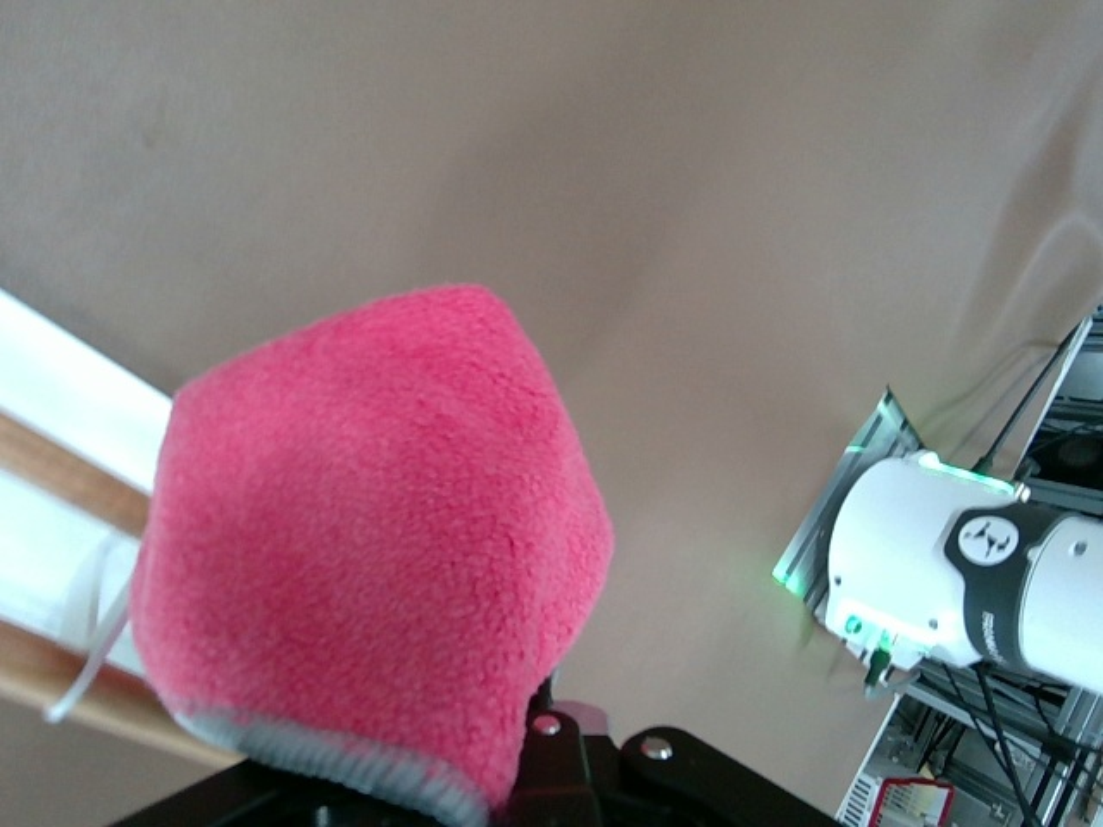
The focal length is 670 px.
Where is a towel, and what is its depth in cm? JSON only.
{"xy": [371, 536], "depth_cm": 11.4}
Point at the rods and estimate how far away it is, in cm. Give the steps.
Location: (69, 474)
Opposite edges: (57, 495), (78, 457)
Span in the image = sqrt((78 - 57)**2 + (495 - 457)**2) = 43 px
Physical span ~ 1.2 cm
Depth = focal length * physical span / span in the image = 670 * 1.2 / 43 = 18.7 cm
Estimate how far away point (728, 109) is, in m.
0.442
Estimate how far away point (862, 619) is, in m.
0.542
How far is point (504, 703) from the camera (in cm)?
10.9
